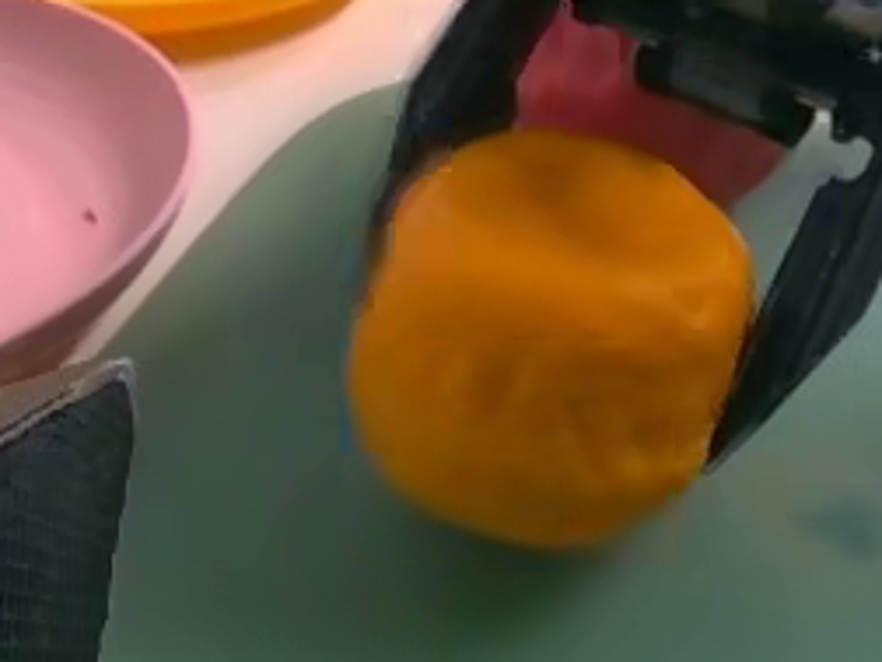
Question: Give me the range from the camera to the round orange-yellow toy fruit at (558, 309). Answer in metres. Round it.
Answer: 0.21 metres

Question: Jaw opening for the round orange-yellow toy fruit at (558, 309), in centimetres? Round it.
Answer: 6 centimetres

